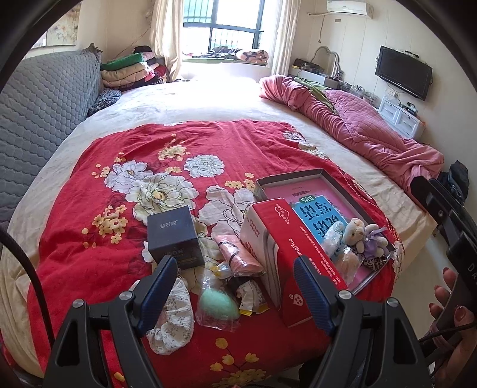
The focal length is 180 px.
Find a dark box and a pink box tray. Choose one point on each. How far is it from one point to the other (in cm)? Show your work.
Dark box: pixel (174, 237), depth ≈ 24.7 cm
Pink box tray: pixel (301, 176), depth ≈ 45.6 cm
Offset in the image plane ≈ 28.7 cm
Depth offset = 45.6 - 24.7 = 20.9 cm
Straight-line distance = sqrt(offset in the image plane^2 + depth offset^2) = sqrt(28.7^2 + 20.9^2) = 35.5 cm
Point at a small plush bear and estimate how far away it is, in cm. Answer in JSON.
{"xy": [356, 234], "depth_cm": 30.5}
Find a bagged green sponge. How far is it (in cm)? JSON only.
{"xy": [218, 303], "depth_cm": 21.8}
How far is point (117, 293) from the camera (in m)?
0.23
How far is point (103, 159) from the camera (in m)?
0.45
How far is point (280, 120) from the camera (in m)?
0.79
